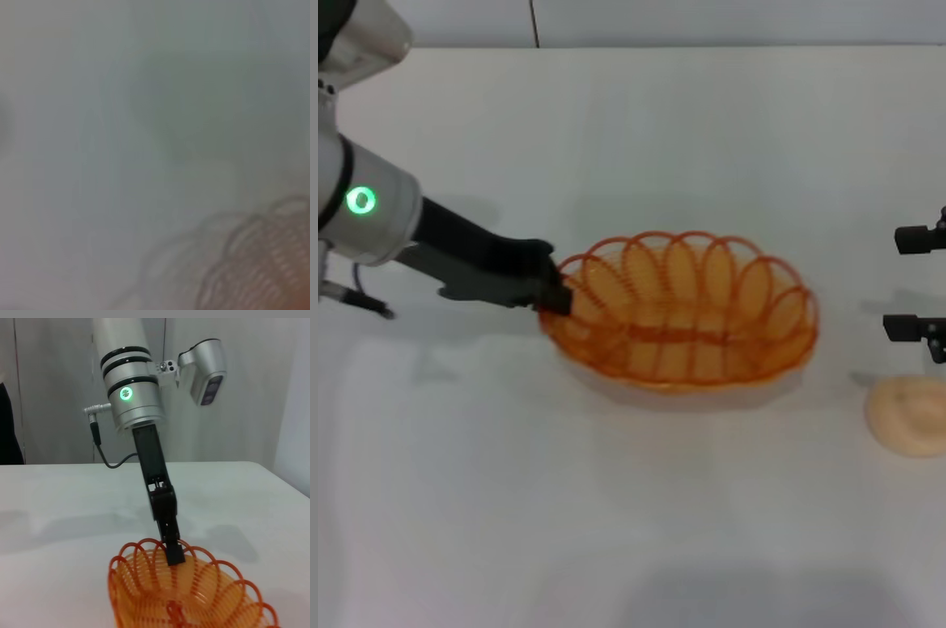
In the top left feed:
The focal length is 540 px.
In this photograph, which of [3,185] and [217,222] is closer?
[3,185]

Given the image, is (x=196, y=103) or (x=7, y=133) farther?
(x=196, y=103)

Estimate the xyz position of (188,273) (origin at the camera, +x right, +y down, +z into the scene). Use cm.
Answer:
(1.4, 4.9, 22.5)

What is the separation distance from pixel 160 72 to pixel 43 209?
8.3cm

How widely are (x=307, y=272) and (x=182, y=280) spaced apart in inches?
2.83

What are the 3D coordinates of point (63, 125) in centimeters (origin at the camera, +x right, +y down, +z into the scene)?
(-3.6, -1.2, 21.3)

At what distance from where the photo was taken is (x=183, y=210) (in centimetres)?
23.2

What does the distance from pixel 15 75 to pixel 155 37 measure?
0.070 metres

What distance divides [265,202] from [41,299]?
0.377ft

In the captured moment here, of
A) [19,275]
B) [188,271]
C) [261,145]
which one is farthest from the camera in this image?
[261,145]

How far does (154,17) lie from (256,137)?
0.076 m

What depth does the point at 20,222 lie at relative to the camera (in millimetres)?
196

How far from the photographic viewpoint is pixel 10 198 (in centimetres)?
19.7

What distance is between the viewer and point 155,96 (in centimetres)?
23.8

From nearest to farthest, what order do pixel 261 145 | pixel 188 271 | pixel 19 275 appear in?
pixel 19 275 → pixel 188 271 → pixel 261 145

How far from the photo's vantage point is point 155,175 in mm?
229

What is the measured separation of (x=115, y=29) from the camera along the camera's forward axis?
237mm

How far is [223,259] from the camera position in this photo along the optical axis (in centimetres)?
23.6

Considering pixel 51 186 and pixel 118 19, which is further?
pixel 118 19

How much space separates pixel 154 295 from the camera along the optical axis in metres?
0.215

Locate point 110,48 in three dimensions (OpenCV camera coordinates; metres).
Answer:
(-0.019, -0.046, 0.233)

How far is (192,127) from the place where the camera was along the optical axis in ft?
0.804

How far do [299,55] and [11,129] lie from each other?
0.168m
